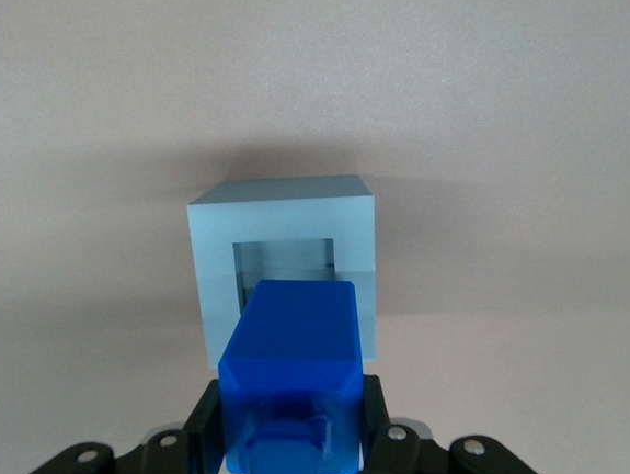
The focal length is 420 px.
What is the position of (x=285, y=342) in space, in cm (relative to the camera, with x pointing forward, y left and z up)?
(14.4, 1.0, -3.6)

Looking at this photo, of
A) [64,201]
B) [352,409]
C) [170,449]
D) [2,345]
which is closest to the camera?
[170,449]

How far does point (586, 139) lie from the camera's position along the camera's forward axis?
26.7 centimetres

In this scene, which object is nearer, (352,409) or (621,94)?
(352,409)

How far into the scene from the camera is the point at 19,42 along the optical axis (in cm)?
25.5

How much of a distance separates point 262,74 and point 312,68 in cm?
3.1

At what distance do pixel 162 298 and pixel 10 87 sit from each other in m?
0.161

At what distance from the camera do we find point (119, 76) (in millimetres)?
260

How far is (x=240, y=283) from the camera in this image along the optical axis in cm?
21.8

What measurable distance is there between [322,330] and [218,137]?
165 millimetres

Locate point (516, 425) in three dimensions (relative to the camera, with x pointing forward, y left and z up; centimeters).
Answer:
(32.3, -15.8, -14.8)

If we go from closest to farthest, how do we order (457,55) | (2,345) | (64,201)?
(457,55) < (64,201) < (2,345)

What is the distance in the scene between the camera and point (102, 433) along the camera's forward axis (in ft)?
1.073

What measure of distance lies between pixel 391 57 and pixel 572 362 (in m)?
0.256

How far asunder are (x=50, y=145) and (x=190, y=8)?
0.123 m

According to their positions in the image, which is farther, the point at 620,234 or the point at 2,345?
the point at 2,345

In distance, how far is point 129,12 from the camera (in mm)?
251

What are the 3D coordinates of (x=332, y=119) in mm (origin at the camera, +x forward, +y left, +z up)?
(265, -11, 74)

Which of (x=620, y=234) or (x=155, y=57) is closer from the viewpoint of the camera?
(x=155, y=57)

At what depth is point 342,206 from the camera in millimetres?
199

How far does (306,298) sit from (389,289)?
0.427ft

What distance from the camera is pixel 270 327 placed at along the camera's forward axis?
0.507 feet

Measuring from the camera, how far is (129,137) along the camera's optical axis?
269 millimetres
